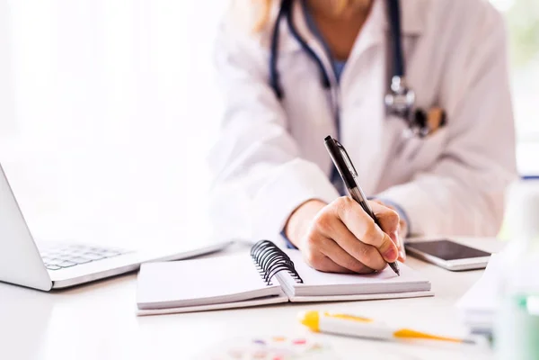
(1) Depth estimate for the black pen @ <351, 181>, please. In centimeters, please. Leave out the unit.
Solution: 88.1
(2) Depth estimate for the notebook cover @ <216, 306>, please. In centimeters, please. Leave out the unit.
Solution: 83.5
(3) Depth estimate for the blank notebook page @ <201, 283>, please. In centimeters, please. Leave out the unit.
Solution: 89.1
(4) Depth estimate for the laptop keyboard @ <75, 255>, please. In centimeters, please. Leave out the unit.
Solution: 103.4
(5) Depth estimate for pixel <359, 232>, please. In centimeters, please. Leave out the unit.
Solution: 88.1
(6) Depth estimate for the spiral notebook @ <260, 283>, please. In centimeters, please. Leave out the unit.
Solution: 87.1
